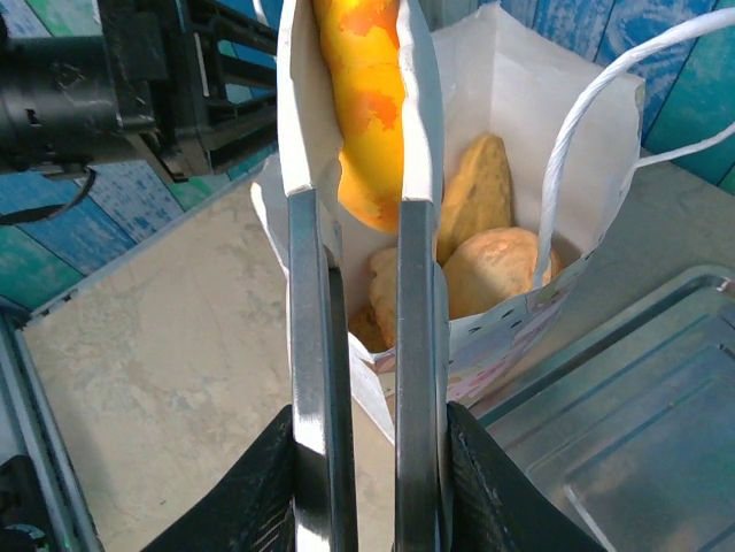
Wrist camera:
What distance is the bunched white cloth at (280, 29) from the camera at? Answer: I don't see a bunched white cloth.
closest to cam between point (24, 501) and point (357, 154)? Answer: point (357, 154)
